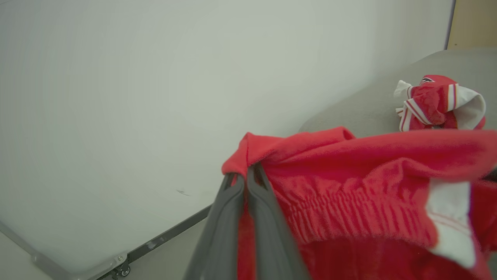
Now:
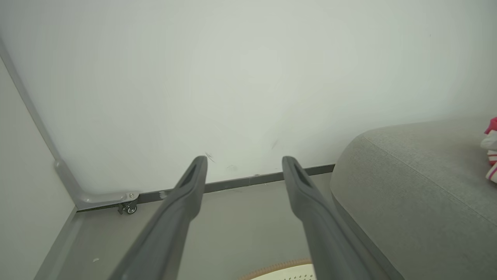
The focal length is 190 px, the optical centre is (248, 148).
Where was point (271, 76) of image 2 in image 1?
[210, 103]
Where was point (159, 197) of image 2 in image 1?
[148, 248]
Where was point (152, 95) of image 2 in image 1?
[105, 159]
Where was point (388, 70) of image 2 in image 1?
[308, 62]
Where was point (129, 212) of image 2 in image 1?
[124, 275]
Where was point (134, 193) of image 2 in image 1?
[122, 255]
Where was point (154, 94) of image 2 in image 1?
[107, 157]
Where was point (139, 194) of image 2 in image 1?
[128, 254]
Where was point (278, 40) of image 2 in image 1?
[204, 71]
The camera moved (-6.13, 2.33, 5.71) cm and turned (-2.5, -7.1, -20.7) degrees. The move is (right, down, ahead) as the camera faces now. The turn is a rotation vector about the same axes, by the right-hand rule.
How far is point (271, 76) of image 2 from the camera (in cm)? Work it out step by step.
Same point in image 1: (210, 103)
Lens distortion: small
With the camera's turn undone = (210, 103) rotated by (2.5, 7.1, 20.7) degrees = (253, 88)
Parallax in x = 253 − 271 = -18 px
Pixels from centre = 253 − 248 = 5 px
Depth = (focal length × move right − pixels from centre × move ahead) ÷ parallax = (190 × (-6.13) − 5 × 5.71) ÷ (-18) = (-1164.7 − 28.55) ÷ (-18) = -1193.25 ÷ (-18) = 66.3 cm
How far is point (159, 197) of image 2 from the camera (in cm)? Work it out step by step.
Same point in image 1: (148, 248)
Lens distortion: small
With the camera's turn undone = (148, 248) rotated by (2.5, 7.1, 20.7) degrees = (153, 198)
Parallax in x = 153 − 159 = -6 px, too small to triangulate
Depth ≈ 80.1 cm
